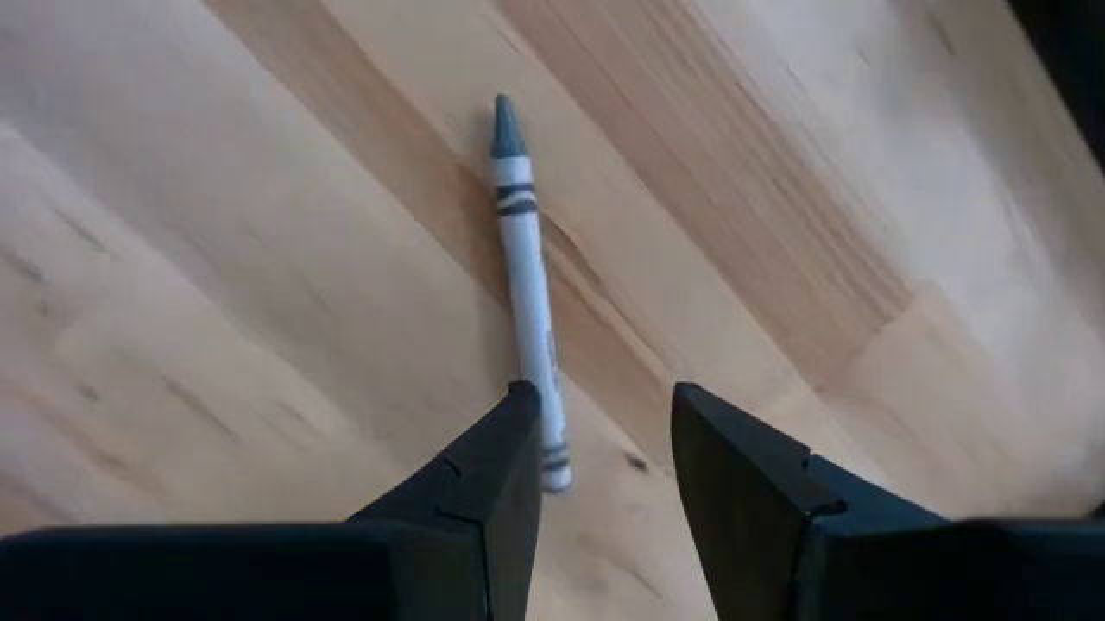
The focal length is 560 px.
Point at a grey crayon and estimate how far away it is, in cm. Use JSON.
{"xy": [525, 285], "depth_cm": 12.4}
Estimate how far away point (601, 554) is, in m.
0.149
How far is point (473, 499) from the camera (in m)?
0.061
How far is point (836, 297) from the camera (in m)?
0.145
